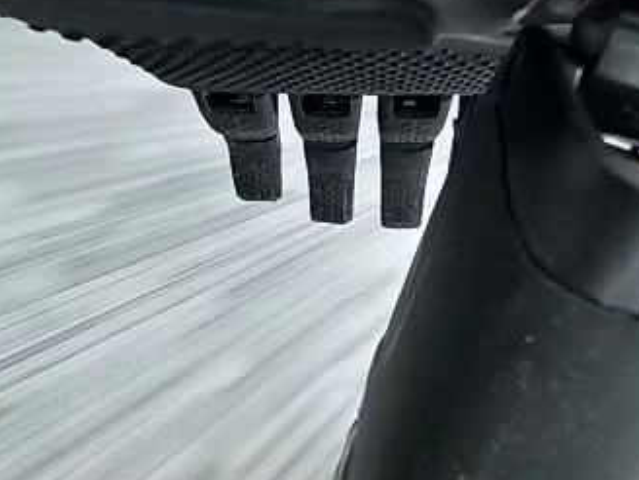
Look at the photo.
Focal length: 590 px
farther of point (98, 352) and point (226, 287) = point (226, 287)
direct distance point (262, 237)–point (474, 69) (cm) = 96.2
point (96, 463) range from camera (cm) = 73.9
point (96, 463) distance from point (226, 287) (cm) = 30.2
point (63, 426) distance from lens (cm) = 72.1
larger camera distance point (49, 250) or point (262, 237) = point (262, 237)
